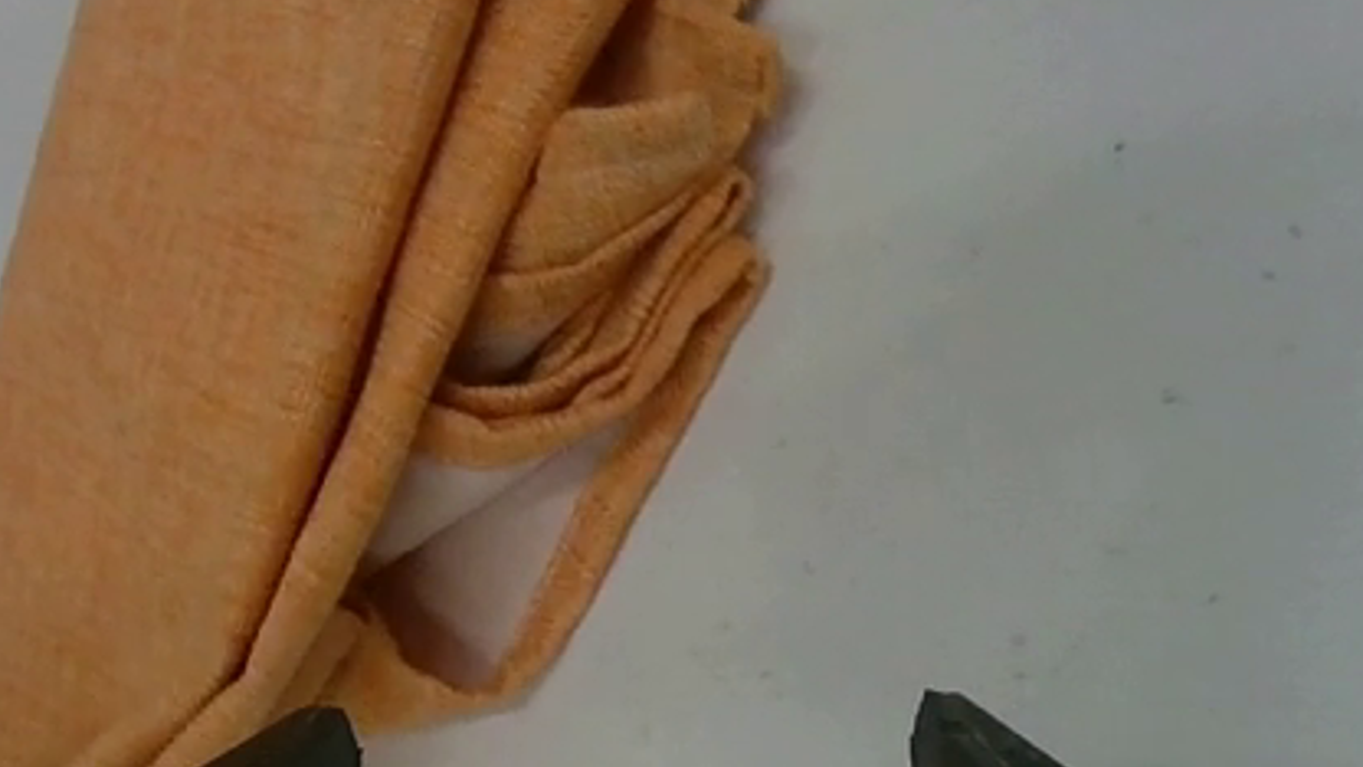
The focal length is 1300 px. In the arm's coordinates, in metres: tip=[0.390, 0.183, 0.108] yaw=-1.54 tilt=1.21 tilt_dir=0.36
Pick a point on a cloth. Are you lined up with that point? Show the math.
Cloth: pixel (384, 280)
Going straight down, the gripper lands at: (978, 754)
Error right in the image: about -0.087 m
Error up in the image: about 0.091 m
Image right, in the arm's axes = (cos(yaw), sin(yaw)) = (cos(-1.54), sin(-1.54)) = (0.031, -1.000)
Image up, in the arm's axes = (-sin(yaw), cos(yaw)) = (1.000, 0.031)
Move = error right * image right + error up * image up = -0.087 * (0.031, -1.000) + 0.091 * (1.000, 0.031) = (0.088, 0.090) m
Goal = tip + move = (0.390, 0.183) + (0.088, 0.090) = (0.478, 0.273) m
Distance to move = sqrt(0.088^2 + 0.090^2) = 0.126 m
Lined up (within 0.02 m)? 0.126 >= 0.02, so no
